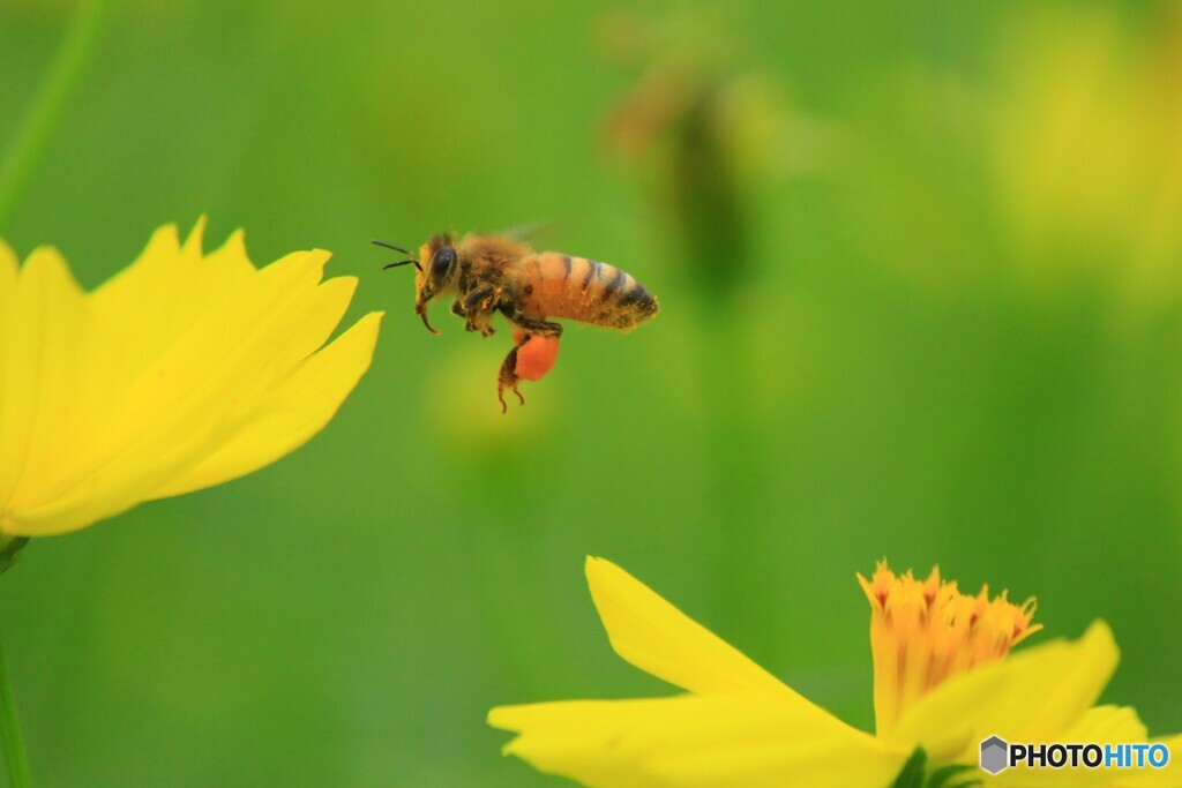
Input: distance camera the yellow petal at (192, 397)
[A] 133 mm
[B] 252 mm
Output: [A]
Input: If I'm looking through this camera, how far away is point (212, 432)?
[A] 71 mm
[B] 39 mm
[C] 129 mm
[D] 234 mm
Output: [C]
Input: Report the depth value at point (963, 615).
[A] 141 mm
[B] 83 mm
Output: [A]
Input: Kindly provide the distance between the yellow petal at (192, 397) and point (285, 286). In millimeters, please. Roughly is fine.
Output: 8 mm
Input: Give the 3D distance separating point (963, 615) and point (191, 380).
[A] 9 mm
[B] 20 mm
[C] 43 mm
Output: [C]
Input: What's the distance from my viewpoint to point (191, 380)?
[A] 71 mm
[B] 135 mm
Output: [B]
